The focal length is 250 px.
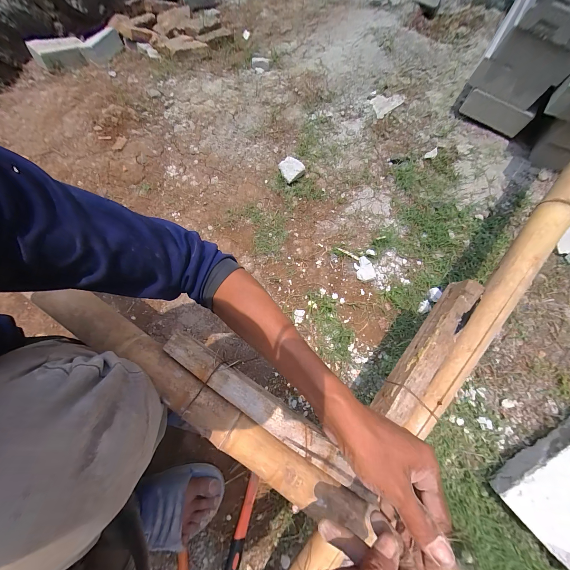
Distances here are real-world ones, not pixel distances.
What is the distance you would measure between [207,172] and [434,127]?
0.790m

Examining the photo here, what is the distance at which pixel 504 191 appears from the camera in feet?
2.492

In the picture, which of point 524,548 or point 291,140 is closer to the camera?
point 524,548

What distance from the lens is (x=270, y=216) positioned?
775 millimetres

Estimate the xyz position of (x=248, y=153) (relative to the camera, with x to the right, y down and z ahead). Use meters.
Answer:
(-0.120, -0.438, 0.824)

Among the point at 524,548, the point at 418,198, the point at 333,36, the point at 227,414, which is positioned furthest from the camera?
the point at 333,36

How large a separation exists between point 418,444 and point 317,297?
19.12 inches

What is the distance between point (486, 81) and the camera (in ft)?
2.446

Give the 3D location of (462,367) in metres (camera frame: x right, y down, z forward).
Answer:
(0.286, 0.133, 0.399)

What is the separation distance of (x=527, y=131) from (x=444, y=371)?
900 mm

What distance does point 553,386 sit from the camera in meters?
0.568

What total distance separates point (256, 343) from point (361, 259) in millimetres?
520

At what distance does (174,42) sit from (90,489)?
68.35 inches

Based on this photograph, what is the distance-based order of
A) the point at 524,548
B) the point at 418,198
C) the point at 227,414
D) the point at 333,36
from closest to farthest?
the point at 227,414, the point at 524,548, the point at 418,198, the point at 333,36

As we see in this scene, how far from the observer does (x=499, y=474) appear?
1.782ft

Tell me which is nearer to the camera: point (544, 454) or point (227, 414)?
point (227, 414)

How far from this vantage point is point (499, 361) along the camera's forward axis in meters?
0.617

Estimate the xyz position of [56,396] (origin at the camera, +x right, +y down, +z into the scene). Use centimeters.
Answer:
(-14.3, 7.0, 15.5)

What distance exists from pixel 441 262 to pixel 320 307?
1.229ft

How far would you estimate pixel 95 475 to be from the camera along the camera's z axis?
146mm

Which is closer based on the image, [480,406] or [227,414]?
[227,414]

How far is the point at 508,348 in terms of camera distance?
2.021ft

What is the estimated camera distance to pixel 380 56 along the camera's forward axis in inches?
36.17
